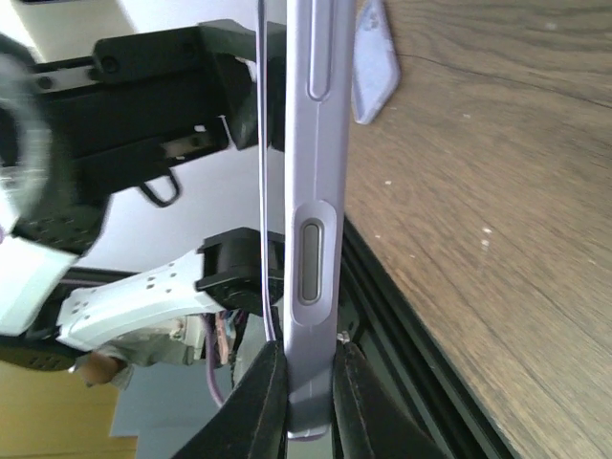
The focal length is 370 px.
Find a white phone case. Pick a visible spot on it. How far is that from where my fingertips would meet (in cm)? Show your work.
Where the fingertips would meet: pixel (310, 364), depth ≈ 9.5 cm
White phone case: pixel (319, 24), depth ≈ 6.3 cm
Forward = object depth − fingertip depth = 6.3 − 9.5 = -3.2 cm
Right of the fingertips ≈ 0.1 cm
Down from the fingertips ≈ -6.9 cm
Straight-line distance = √(forward² + right² + down²) = √((-3.2)² + 0.1² + (-6.9)²) = 7.6 cm
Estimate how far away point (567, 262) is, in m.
0.20
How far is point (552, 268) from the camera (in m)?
0.20
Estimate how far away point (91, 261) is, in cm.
72.0
